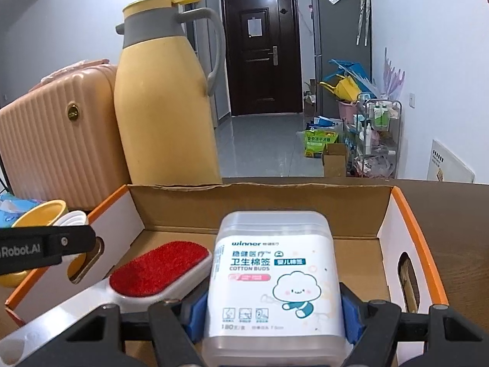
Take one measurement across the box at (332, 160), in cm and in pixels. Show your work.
Actual span ≈ 18.6 cm
Edges: (322, 160), (348, 160)
Apparent span = 348 - 322 = 26 px
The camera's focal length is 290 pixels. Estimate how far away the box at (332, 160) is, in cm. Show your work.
Depth = focal length · actual span / apparent span = 290 · 18.6 / 26 = 207.5 cm
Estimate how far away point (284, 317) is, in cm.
11.1
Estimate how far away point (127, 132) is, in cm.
34.1
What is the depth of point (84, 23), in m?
1.88
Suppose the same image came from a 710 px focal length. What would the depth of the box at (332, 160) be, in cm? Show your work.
Depth = focal length · actual span / apparent span = 710 · 18.6 / 26 = 507.9 cm
